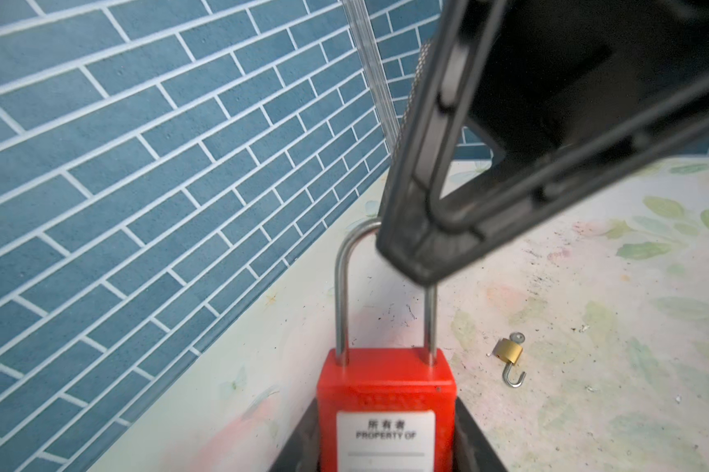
Operator: What planar move lines the claw up with the red padlock at (x=387, y=389), no forward motion? Answer in a sentence.
Robot: Aiming the tool tip at the red padlock at (x=387, y=389) without moving forward requires 0.002 m right and 0.021 m up.
